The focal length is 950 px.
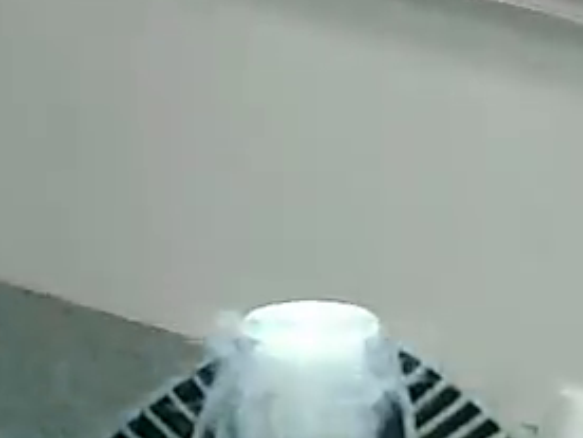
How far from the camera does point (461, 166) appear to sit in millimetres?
500

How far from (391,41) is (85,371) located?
235mm

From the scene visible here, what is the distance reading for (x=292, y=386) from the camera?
123 millimetres

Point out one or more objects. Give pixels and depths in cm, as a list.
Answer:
- pale wall [241,92]: 49.8 cm

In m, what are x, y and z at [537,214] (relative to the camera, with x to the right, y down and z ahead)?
(0.130, -0.002, 0.505)

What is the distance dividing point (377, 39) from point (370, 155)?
6.1 centimetres

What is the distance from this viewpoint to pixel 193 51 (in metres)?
0.49

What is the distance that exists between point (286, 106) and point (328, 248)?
8.4 centimetres

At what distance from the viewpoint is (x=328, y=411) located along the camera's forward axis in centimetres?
12.3

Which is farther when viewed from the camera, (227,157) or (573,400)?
(227,157)

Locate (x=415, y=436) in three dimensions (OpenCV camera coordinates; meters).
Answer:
(0.014, 0.025, 0.111)

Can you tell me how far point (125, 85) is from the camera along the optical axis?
50.5 centimetres

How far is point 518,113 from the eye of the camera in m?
0.48

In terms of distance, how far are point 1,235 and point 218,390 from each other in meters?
0.46

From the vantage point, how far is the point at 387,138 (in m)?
0.50

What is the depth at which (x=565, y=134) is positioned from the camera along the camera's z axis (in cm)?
48.6

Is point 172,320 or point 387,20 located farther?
point 172,320
